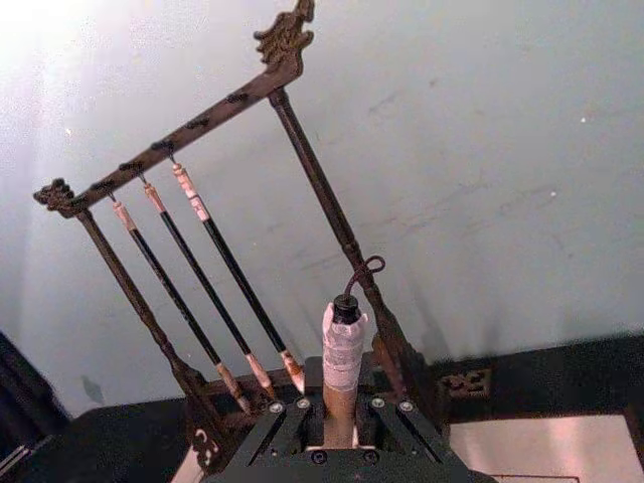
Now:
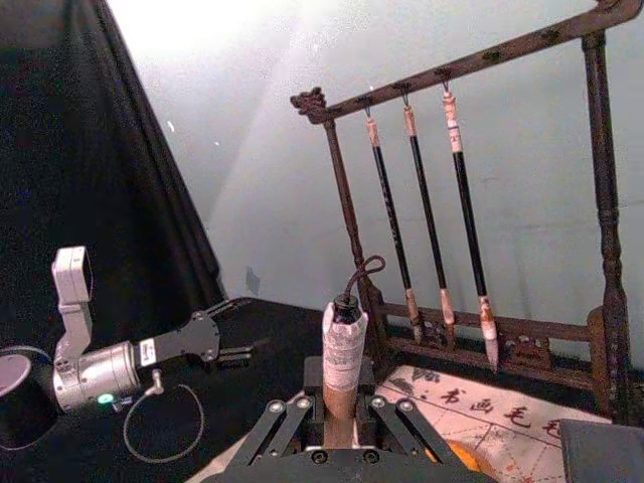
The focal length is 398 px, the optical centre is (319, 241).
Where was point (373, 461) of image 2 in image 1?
on the gripper
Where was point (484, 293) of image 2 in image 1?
[282, 348]
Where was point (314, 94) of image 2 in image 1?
[56, 186]
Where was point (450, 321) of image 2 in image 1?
[267, 384]
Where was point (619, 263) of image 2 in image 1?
[375, 287]
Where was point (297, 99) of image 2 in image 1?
[40, 195]
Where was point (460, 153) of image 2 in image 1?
[209, 220]
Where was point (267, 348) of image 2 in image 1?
[113, 470]
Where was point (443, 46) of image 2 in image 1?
[188, 112]
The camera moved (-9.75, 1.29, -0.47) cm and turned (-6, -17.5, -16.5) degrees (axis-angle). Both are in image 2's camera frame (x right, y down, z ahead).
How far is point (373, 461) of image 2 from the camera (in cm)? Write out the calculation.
Match in image 1: it moves with the camera, so can't triangulate
Depth by eye ≈ 9.7 cm
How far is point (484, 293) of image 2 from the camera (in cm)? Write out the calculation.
Match in image 1: (282, 348)
Lens distortion: small
Without the rotation = (282, 348) rotated by (6, 17.5, 16.5) degrees = (380, 308)
Parallax in x = 380 − 484 = -104 px
Pixels from centre = 380 − 319 = 61 px
Depth = (focal length × move right − pixels from centre × move ahead) ÷ parallax = (398 × (-9.75) − 61 × (-0.47)) ÷ (-104) = (-3880.5 − (-28.67)) ÷ (-104) = -3851.83 ÷ (-104) = 37.0 cm
